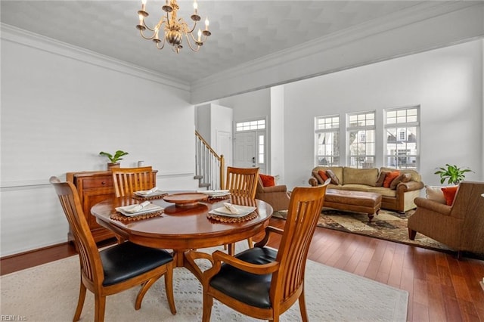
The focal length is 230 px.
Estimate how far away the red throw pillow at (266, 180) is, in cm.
442.2
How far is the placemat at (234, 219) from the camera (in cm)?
145.6
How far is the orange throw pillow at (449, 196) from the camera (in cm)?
278.1
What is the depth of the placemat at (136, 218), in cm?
149.8
